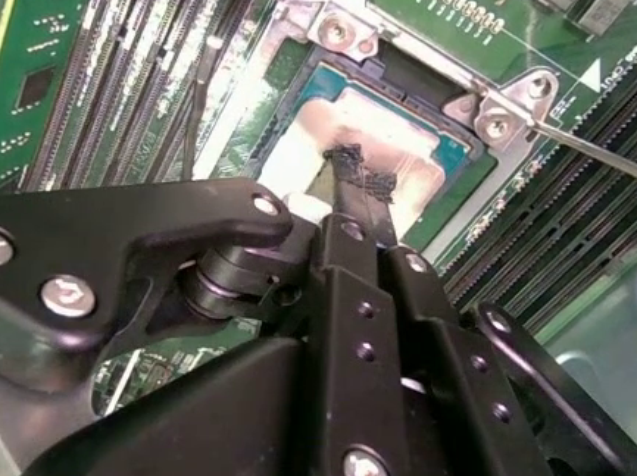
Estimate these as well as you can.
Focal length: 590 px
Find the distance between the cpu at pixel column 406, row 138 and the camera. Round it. 6 in.
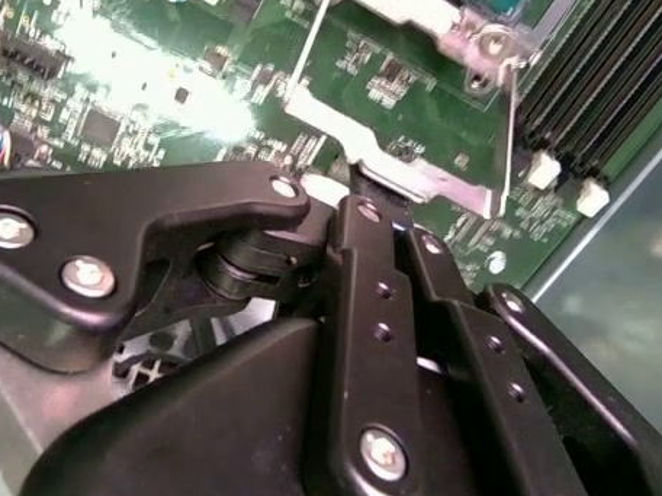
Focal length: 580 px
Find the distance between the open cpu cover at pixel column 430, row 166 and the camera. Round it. 8 in.
